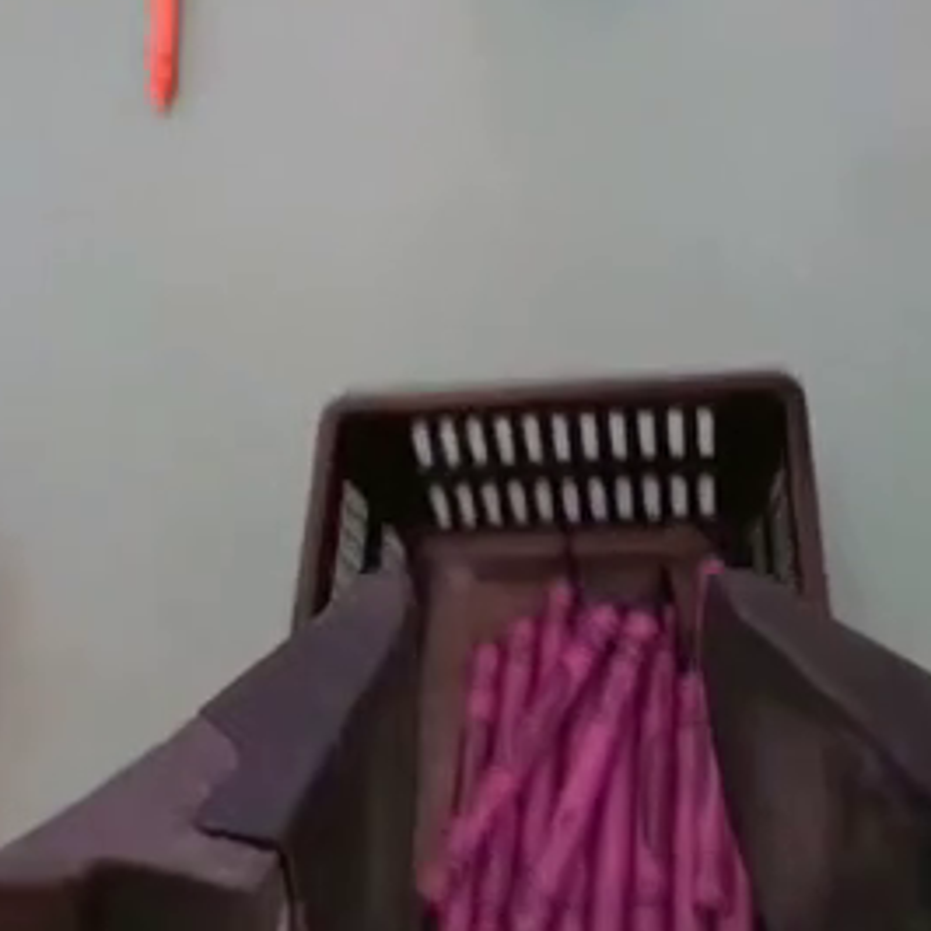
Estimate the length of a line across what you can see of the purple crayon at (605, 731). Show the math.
Real span ≈ 7.5 cm
Edges: (531, 916), (651, 617)
Apparent span = √((651 - 531)² + (916 - 617)²) = 322 px
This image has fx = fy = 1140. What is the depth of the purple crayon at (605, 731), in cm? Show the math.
Distance = focal length · real span / apparent span = 1140 · 7.5 / 322 = 26.6 cm
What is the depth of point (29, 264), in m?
0.40
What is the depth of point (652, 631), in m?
0.28
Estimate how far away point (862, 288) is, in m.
0.34
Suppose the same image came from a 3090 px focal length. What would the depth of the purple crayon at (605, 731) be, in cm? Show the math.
Distance = focal length · real span / apparent span = 3090 · 7.5 / 322 = 72.0 cm
